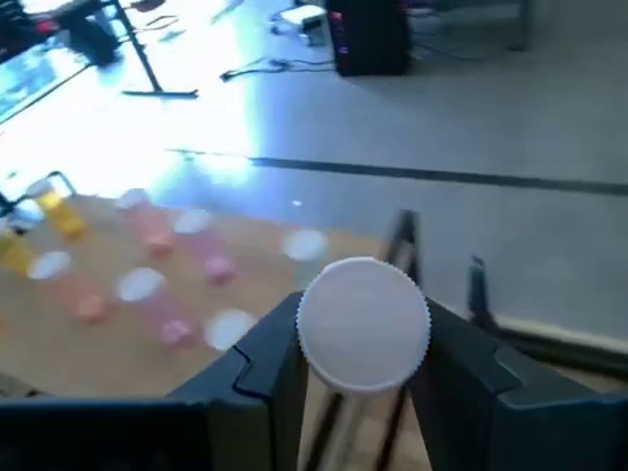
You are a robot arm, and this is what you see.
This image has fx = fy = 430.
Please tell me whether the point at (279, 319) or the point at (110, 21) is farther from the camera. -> point at (110, 21)
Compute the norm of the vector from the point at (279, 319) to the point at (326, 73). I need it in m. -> 3.0
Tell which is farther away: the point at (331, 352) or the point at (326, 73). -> point at (326, 73)
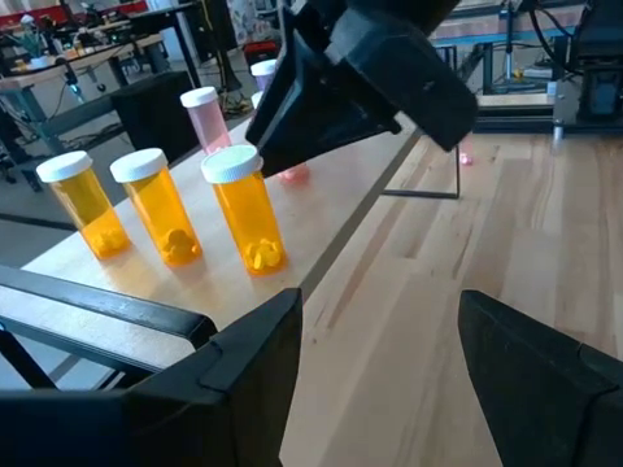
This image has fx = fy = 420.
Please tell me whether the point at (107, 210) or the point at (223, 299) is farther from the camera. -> point at (107, 210)
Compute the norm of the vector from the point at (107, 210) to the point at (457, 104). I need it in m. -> 0.2
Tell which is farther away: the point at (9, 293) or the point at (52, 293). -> point at (9, 293)
